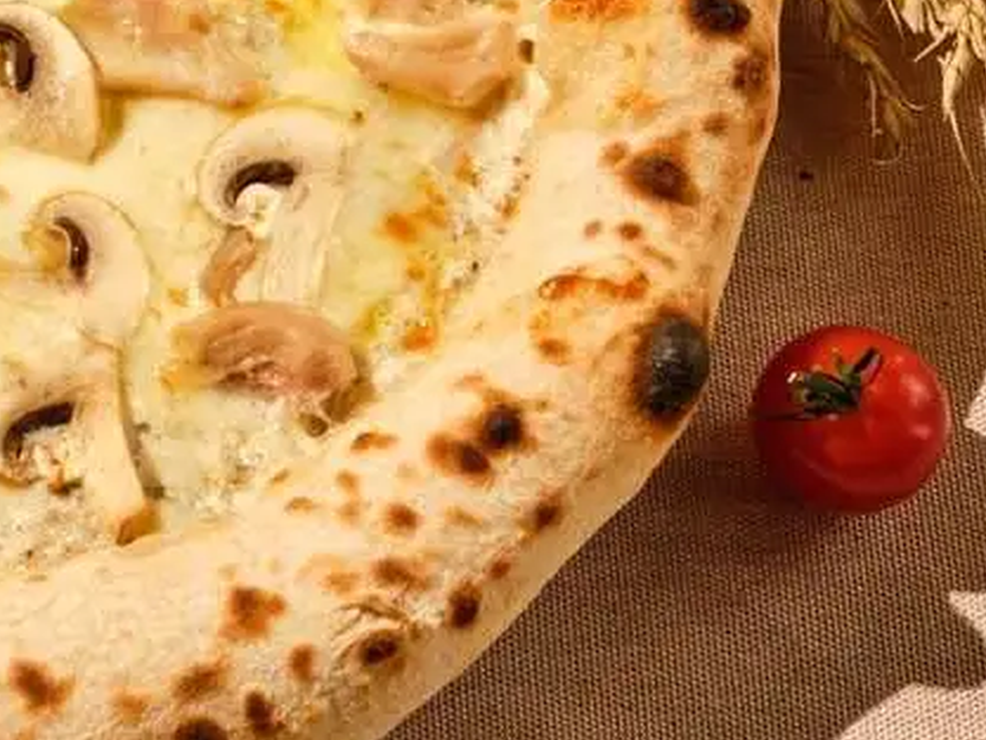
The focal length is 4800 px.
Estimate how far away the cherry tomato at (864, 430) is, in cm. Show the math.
Edges: (750, 419), (952, 419)
True size ≈ 3.0 cm
Size in pixels = 952 − 750 = 202 px
Distance = focal length × true size / size in pixels = 4800 × 3.0 / 202 = 71.3 cm
